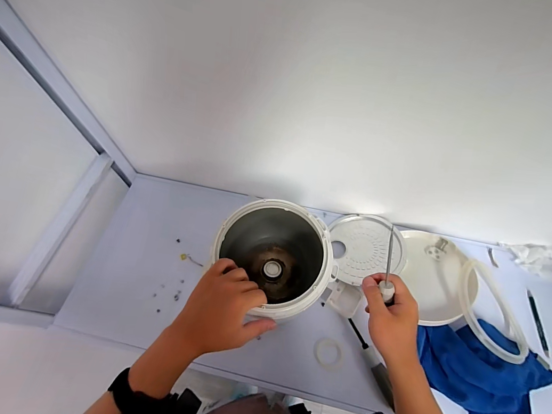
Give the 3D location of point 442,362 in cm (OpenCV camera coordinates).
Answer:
(31.3, 29.3, 50.9)

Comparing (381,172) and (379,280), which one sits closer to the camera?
(379,280)

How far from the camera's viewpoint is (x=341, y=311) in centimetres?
56.4

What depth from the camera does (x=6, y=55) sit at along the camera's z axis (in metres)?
0.428

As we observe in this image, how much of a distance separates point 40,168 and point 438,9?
937 millimetres

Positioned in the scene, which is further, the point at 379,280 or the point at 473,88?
the point at 473,88

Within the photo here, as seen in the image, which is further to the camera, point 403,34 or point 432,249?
point 403,34

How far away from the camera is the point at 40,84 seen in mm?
477

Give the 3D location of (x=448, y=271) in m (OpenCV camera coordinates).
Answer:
(0.367, 0.137, 0.577)

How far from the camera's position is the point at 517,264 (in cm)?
63.9

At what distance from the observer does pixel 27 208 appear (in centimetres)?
53.9

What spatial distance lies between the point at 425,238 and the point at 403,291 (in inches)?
11.31

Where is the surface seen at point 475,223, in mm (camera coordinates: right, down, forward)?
(510, 41, 693)

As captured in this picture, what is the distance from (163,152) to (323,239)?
51.9 cm

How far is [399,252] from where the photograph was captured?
0.597 m

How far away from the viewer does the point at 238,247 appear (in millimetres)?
561

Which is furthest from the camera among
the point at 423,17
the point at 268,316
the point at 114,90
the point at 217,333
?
the point at 423,17

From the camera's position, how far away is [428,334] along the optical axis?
21.08 inches

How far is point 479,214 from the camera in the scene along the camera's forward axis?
681 mm

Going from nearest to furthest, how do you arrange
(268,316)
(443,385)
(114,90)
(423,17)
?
(268,316) → (443,385) → (114,90) → (423,17)

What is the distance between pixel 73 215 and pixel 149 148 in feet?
0.770

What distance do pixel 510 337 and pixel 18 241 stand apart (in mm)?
1015

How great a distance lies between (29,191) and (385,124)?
853 mm
